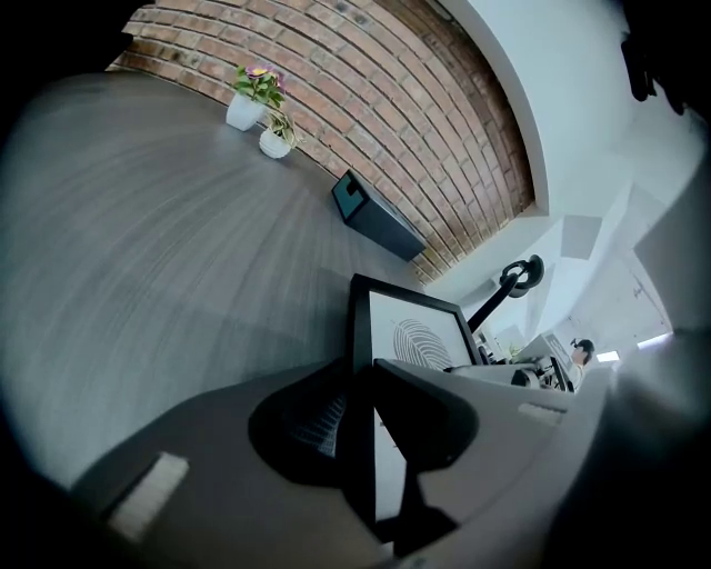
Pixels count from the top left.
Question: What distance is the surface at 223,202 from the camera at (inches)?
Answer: That's 4.8in.

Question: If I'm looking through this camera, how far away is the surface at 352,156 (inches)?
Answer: Roughly 18.1in from the viewpoint.

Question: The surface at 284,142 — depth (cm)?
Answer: Looks like 23.2cm.

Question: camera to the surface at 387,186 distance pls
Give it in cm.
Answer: About 54.4cm.

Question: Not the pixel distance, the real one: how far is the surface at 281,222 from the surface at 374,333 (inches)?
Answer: 5.8in or so.

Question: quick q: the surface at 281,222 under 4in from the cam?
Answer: Nope

